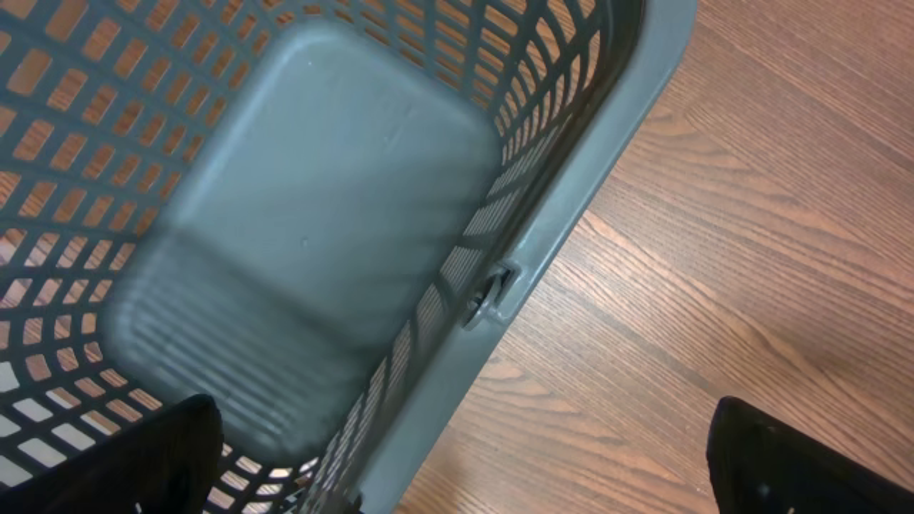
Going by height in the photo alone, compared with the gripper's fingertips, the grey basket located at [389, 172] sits higher.
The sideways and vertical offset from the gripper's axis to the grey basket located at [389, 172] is 63 millimeters to the left and 42 millimeters down.
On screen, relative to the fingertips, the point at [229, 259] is higher.
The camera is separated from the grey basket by 418 millimeters.
